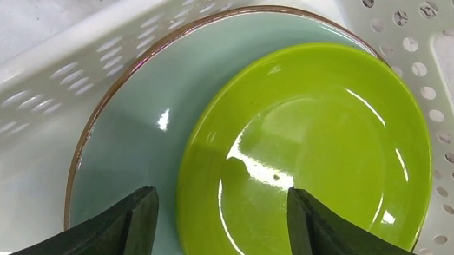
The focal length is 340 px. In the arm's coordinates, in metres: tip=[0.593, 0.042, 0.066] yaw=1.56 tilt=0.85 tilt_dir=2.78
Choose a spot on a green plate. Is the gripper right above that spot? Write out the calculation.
Green plate: pixel (318, 118)
Going straight down, the gripper lands at: (210, 189)
Offset right in the picture ≈ 0.060 m
Offset up in the picture ≈ 0.035 m
Picture right, in the arm's axes = (cos(yaw), sin(yaw)) = (cos(1.56), sin(1.56)) = (0.011, 1.000)
Picture up, in the arm's axes = (-sin(yaw), cos(yaw)) = (-1.000, 0.011)
Move = offset right × picture right + offset up × picture up = 0.060 × (0.011, 1.000) + 0.035 × (-1.000, 0.011) = (-0.034, 0.060) m
New position = tip + move = (0.593, 0.042) + (-0.034, 0.060) = (0.559, 0.102) m
Distance to move = √((-0.034)² + 0.060²) = 0.069 m
Lined up (within 0.02 m)? 0.069 ≥ 0.02, so no
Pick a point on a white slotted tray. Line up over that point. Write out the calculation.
White slotted tray: pixel (19, 99)
Going straight down, the gripper lands at: (210, 189)
Offset right in the picture ≈ -0.070 m
Offset up in the picture ≈ 0.038 m
Picture right, in the arm's axes = (cos(yaw), sin(yaw)) = (cos(1.56), sin(1.56)) = (0.011, 1.000)
Picture up, in the arm's axes = (-sin(yaw), cos(yaw)) = (-1.000, 0.011)
Move = offset right × picture right + offset up × picture up = -0.070 × (0.011, 1.000) + 0.038 × (-1.000, 0.011) = (-0.039, -0.070) m
New position = tip + move = (0.593, 0.042) + (-0.039, -0.070) = (0.554, -0.028) m
Distance to move = √((-0.039)² + (-0.070)²) = 0.080 m
Lined up already (within 0.02 m)? 0.080 ≥ 0.02, so no
